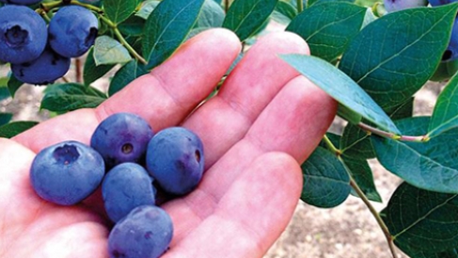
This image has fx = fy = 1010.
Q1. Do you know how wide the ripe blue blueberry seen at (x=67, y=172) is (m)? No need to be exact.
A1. 0.02 meters

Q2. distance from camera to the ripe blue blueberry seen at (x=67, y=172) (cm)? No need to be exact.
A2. 29 centimeters

